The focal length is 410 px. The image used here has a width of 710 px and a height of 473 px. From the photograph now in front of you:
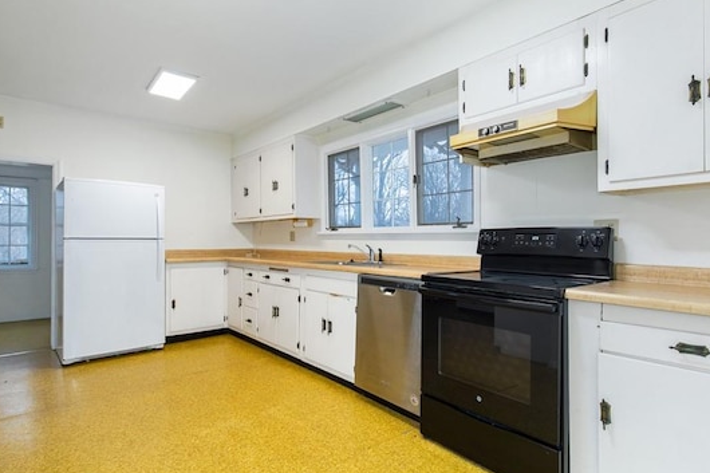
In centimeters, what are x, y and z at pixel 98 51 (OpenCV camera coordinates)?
(-193, -139, 312)

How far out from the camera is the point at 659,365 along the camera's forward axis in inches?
59.6

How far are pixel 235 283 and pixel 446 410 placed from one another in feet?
10.3

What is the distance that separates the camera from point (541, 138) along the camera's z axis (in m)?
2.12

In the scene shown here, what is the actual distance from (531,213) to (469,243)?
0.52 m

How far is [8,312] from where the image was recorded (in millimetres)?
5797

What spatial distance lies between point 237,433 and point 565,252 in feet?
6.94

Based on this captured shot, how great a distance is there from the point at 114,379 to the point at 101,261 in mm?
1154

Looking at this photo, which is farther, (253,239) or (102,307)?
(253,239)

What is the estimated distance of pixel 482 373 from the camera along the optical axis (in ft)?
6.67

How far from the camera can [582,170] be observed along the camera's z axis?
228cm

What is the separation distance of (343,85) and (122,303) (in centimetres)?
295

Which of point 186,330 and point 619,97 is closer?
point 619,97

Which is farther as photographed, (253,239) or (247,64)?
(253,239)

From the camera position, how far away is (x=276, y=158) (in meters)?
4.55

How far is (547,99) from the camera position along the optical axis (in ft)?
7.05

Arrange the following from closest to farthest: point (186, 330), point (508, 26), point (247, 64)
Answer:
point (508, 26) → point (247, 64) → point (186, 330)

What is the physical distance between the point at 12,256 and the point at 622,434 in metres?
7.31

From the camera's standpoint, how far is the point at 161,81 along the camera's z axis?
367 cm

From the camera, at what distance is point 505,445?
1912 mm

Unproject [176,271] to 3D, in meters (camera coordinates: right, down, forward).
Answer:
(-1.96, 0.38, 4.53)

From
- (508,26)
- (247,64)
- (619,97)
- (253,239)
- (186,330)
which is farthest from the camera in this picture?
(253,239)

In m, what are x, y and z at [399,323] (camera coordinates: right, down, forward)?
(0.28, 0.55, 2.60)
